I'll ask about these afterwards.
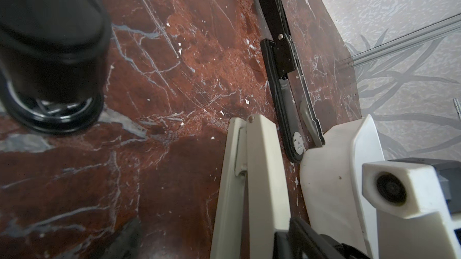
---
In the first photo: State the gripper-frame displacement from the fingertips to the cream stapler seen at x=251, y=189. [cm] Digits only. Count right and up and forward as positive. 2.6, 0.2, 2.5
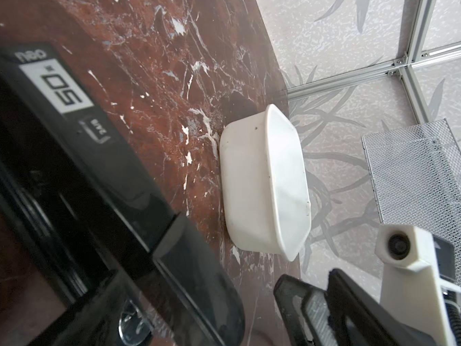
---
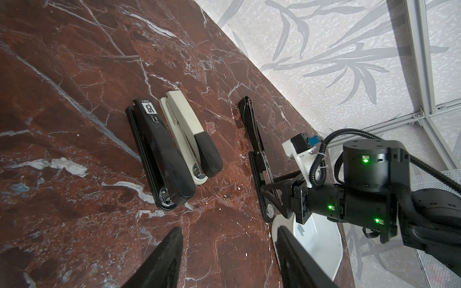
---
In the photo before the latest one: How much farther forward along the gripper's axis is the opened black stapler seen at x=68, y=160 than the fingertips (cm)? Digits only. 1.3
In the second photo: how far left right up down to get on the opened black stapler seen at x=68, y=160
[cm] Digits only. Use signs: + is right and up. -5.6, 4.7
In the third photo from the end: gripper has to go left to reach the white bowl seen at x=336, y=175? No
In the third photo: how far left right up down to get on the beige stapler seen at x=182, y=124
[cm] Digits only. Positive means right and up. -6.4, 0.7
